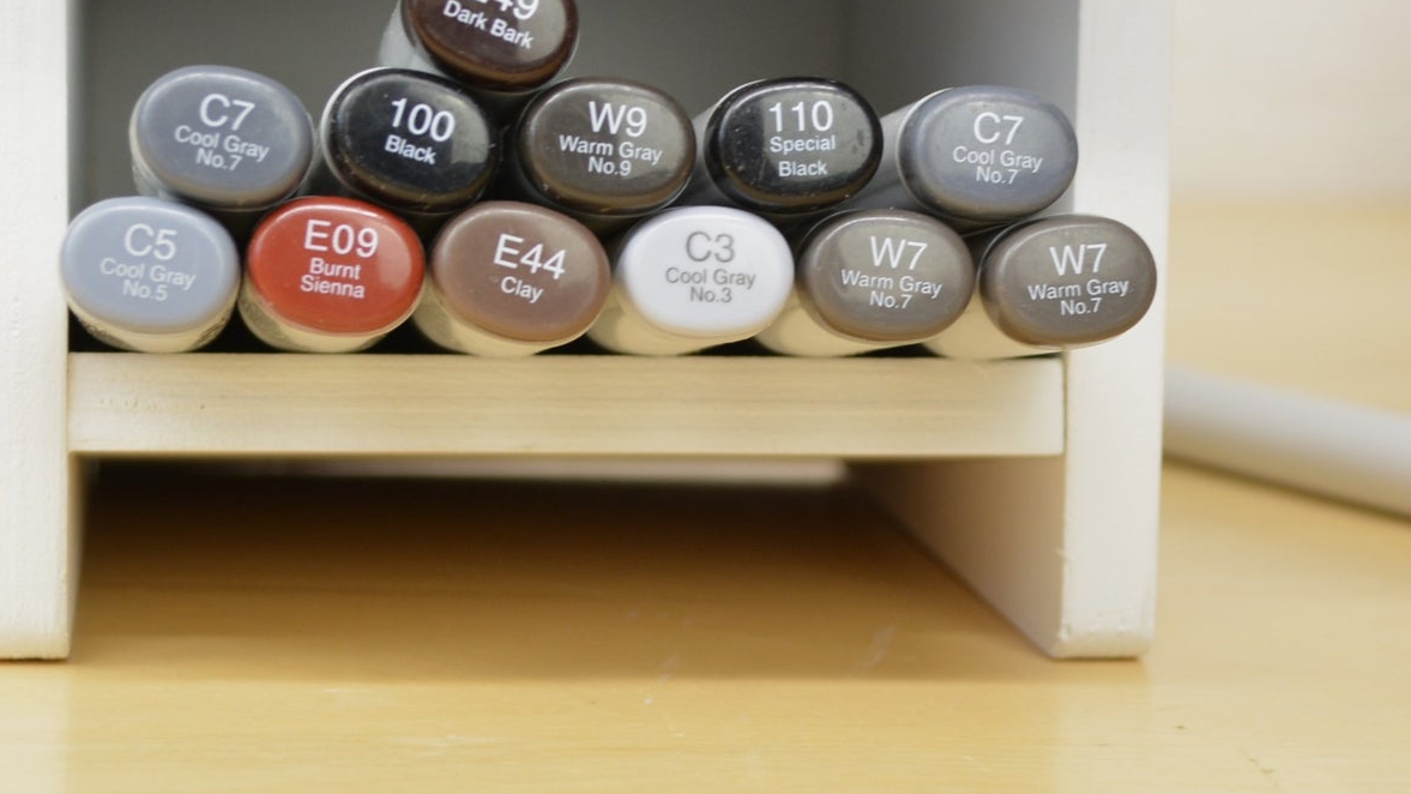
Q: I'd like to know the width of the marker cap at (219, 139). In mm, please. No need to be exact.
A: About 15 mm
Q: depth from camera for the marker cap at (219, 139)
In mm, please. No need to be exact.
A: About 204 mm
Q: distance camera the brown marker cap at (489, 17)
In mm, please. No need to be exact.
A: About 206 mm
